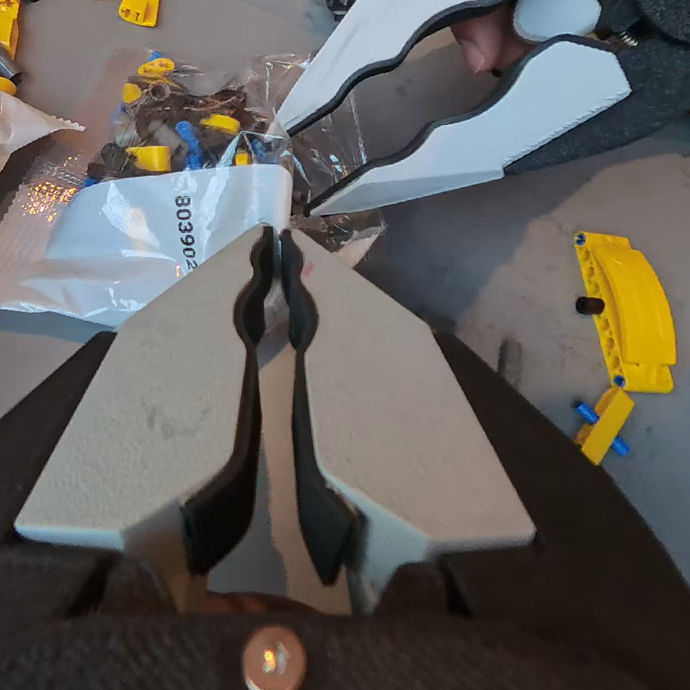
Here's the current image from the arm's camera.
What's the depth of the point at x=423, y=218 in this frame? (Unit: millimeters) 230
What's the depth of the point at x=142, y=555 in this frame? (Unit: millimeters) 65
What's the depth of the point at x=562, y=479 in this frame? (Unit: millimeters) 77
What's the depth of the point at x=132, y=463 in this frame? (Unit: millimeters) 72
What's the depth of the point at x=666, y=134 in this frame? (Unit: millimeters) 312
What's the depth of the point at x=610, y=200 in this frame? (Unit: millimeters) 277
